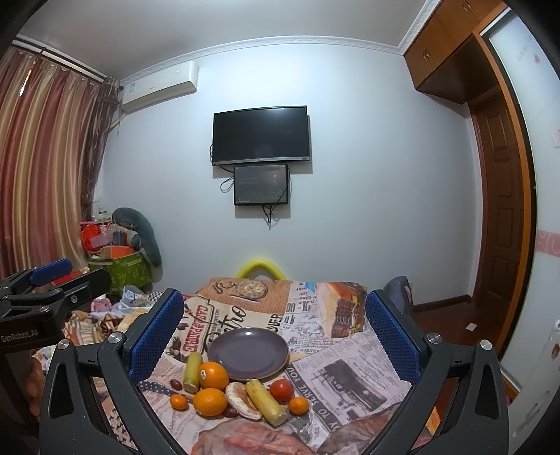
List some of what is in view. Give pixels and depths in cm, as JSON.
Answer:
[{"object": "empty purple plate", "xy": [249, 354], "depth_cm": 46.9}, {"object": "oranges", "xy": [209, 402], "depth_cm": 27.3}]

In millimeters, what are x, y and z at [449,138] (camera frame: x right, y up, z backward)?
(1627, 870, -1366)

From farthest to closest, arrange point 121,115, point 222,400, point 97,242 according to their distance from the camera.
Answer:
1. point 121,115
2. point 97,242
3. point 222,400

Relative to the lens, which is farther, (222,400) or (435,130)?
(435,130)

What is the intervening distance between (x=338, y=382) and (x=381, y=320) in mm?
402

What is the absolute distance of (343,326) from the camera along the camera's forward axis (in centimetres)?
58.8

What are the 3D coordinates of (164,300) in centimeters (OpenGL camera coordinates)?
(-5.4, -3.4, -9.3)

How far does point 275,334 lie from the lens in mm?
528

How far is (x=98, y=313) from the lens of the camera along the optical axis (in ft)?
2.139

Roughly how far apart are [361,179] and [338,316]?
3.869 feet

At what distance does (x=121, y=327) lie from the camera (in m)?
0.488

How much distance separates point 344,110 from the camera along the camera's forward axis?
4.778 ft

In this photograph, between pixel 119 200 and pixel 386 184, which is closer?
pixel 386 184

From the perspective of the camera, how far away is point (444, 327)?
4.043 ft

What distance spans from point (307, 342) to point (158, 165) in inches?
70.98

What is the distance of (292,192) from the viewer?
156.7 cm

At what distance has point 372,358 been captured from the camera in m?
0.423

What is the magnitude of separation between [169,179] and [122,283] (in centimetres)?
93.5
